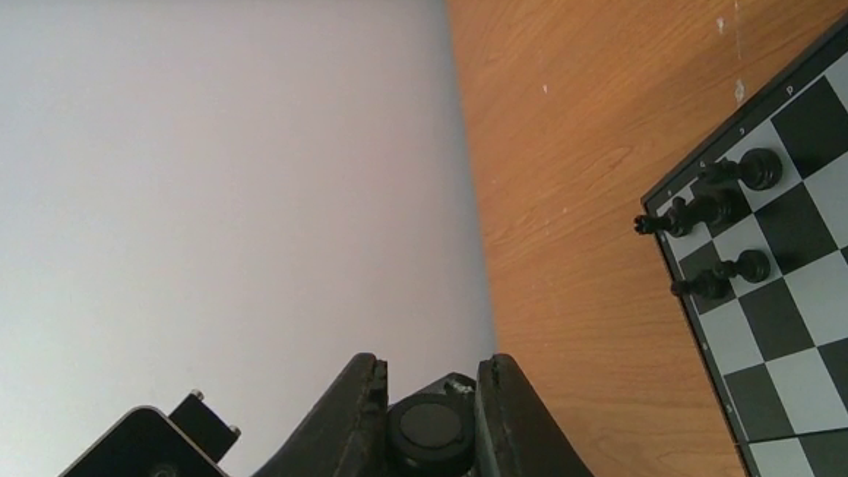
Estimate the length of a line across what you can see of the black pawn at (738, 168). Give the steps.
Physical size ~ 3.5 cm
Edge pixels: (702, 168), (782, 168)
Size in the image = 782 - 702 = 80 px
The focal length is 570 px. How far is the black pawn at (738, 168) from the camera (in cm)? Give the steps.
Depth = focal length * physical size / size in the image = 570 * 3.5 / 80 = 24.9 cm
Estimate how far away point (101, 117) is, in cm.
69.1
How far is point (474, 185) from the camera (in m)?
0.702
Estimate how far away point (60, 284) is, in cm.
63.1
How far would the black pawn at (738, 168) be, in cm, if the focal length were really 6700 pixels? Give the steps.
Depth = focal length * physical size / size in the image = 6700 * 3.5 / 80 = 293.1 cm
